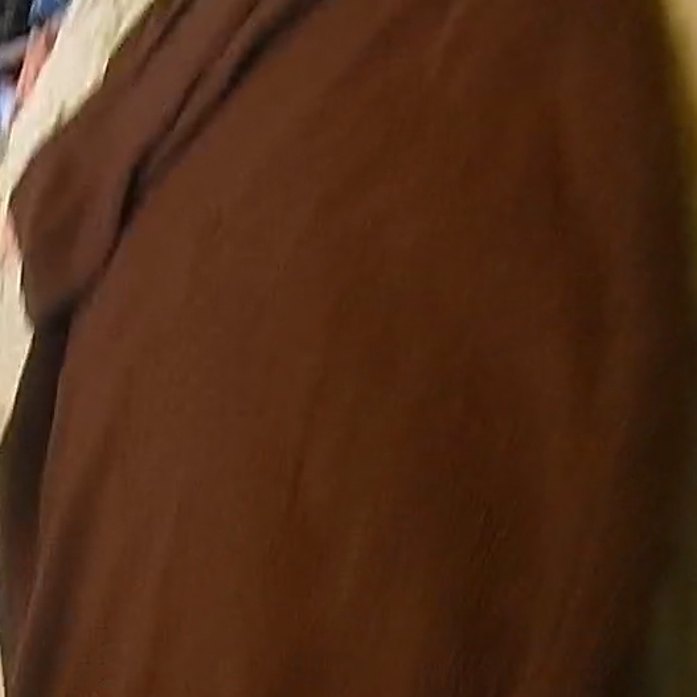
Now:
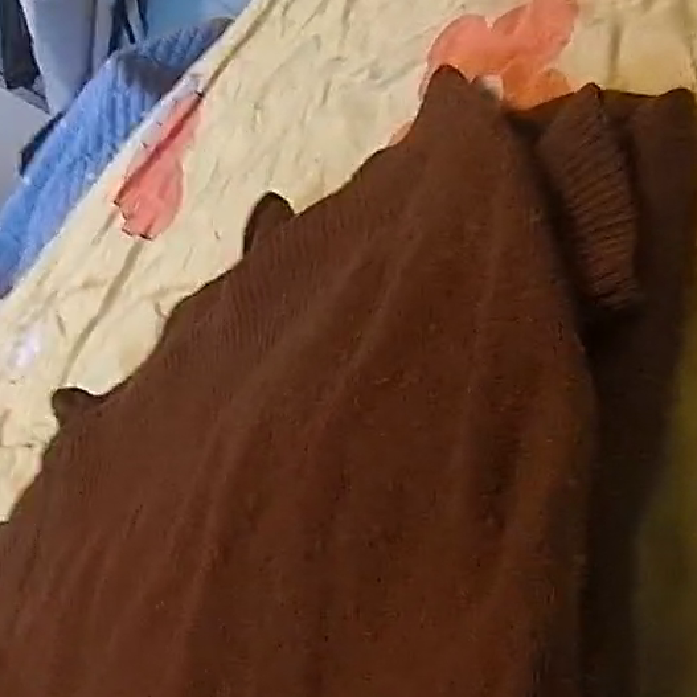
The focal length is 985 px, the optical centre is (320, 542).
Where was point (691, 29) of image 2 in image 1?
out of view
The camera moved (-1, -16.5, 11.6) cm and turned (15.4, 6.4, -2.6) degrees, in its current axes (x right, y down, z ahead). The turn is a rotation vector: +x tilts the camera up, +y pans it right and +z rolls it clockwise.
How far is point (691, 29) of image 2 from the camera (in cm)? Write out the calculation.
Same point in image 1: out of view, so can't triangulate
Depth by eye ≈ 19.6 cm
